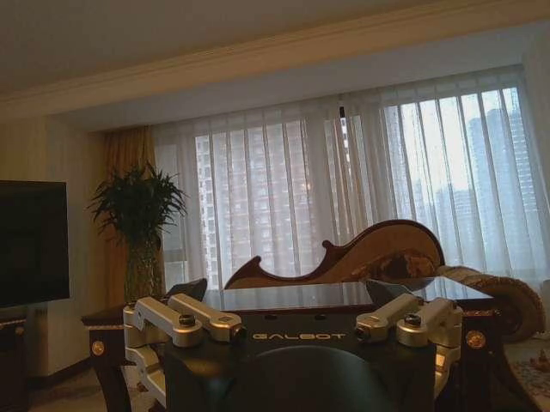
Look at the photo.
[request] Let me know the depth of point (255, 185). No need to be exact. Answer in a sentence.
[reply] The depth of point (255, 185) is 334 centimeters.
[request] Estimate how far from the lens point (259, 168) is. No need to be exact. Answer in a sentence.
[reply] Along the camera's viewing axis, point (259, 168) is 335 centimeters out.
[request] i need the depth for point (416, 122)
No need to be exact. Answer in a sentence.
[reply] The estimated depth of point (416, 122) from the camera is 311 centimeters.
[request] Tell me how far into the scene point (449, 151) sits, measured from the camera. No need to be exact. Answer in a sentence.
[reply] The range from the camera to point (449, 151) is 302 centimeters.
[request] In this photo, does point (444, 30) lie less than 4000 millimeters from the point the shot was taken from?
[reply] yes
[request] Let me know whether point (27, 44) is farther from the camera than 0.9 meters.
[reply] yes
